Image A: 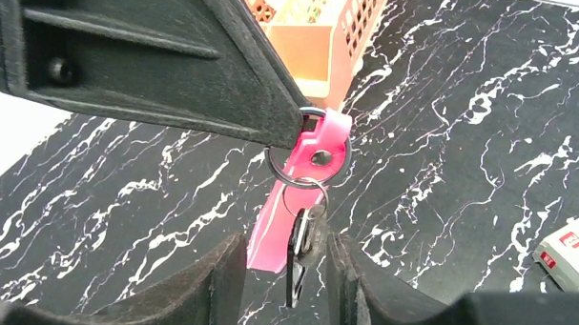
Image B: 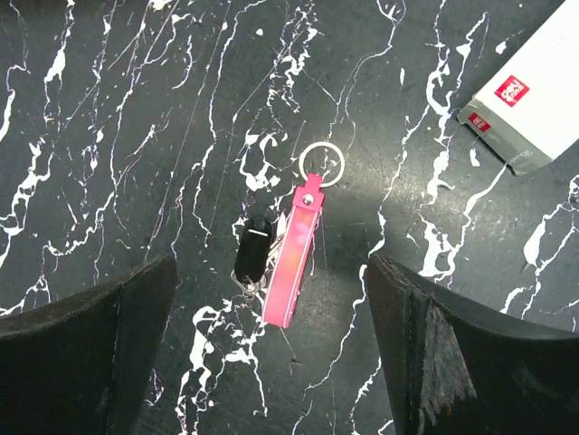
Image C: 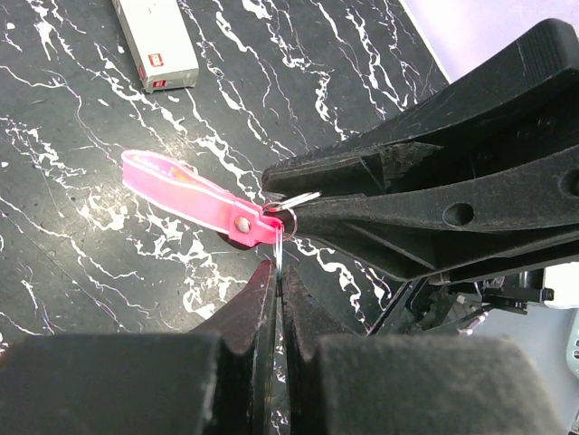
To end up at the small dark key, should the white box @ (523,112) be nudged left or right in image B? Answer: left
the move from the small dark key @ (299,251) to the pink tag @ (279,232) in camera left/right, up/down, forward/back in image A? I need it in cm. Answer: left by 0.9; up by 0.6; forward by 1.0
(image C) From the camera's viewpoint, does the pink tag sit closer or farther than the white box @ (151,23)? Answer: closer
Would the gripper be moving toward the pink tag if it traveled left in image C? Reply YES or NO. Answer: YES
